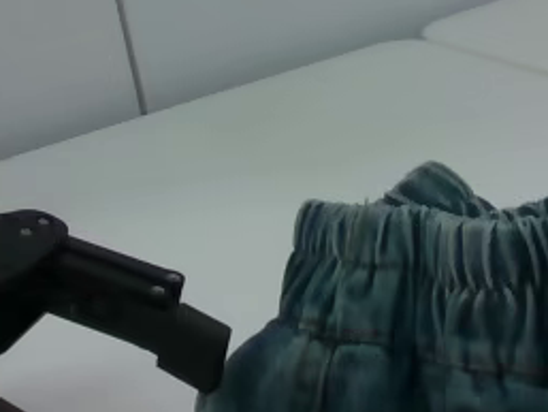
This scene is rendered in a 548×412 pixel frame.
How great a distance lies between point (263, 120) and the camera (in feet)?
2.547

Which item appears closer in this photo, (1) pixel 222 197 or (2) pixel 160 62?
(1) pixel 222 197

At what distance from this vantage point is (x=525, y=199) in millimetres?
606

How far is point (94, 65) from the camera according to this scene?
32.33 inches

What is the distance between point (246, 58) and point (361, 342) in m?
0.510

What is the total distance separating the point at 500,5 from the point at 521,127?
0.248 metres

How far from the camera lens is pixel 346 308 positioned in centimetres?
37.7

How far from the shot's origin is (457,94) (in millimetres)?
754

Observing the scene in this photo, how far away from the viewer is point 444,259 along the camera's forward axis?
0.365 meters

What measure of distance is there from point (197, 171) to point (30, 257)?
0.341 m

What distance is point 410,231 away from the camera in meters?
0.373

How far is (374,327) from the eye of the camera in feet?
1.231

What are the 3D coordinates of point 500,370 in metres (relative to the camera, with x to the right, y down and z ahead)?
(0.062, 0.045, 0.367)

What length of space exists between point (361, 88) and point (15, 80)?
217 millimetres

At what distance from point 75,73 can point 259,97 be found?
11.9 centimetres

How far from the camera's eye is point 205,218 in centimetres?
65.1

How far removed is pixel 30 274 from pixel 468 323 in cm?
12.6

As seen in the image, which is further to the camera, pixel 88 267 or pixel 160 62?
pixel 160 62

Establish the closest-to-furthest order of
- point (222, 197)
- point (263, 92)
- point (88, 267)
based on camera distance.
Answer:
point (88, 267) < point (222, 197) < point (263, 92)

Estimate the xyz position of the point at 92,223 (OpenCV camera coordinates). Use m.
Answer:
(-0.095, 0.009, 0.672)

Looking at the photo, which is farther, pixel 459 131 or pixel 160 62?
pixel 160 62

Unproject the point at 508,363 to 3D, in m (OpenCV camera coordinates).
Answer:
(0.064, 0.043, 0.366)

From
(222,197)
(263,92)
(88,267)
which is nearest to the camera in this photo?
(88,267)
